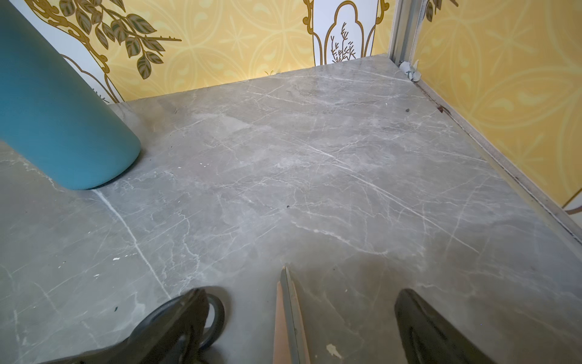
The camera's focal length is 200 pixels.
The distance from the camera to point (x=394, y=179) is 21.1 cm.
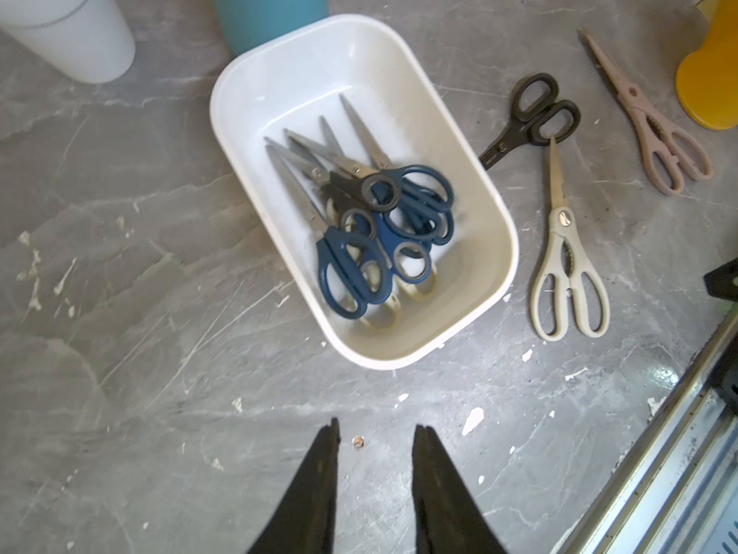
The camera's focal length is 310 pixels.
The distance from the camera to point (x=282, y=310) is 26.8 cm.
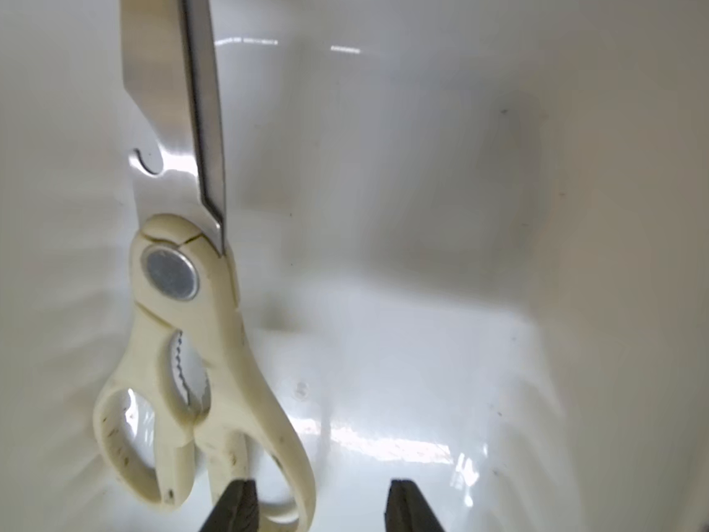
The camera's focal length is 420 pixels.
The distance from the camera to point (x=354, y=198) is 13.8 cm.
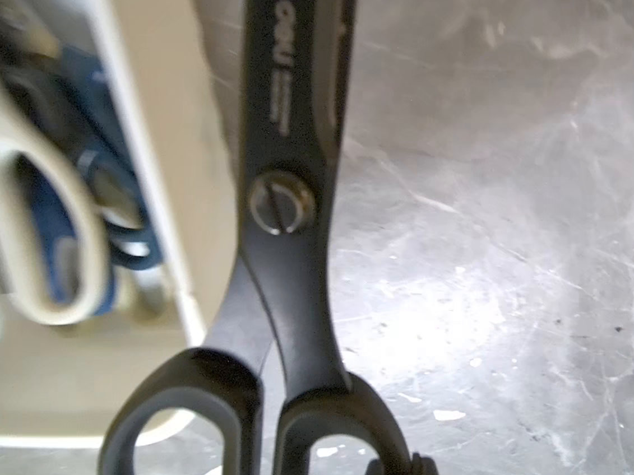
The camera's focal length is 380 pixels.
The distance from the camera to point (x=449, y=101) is 15.4 cm.
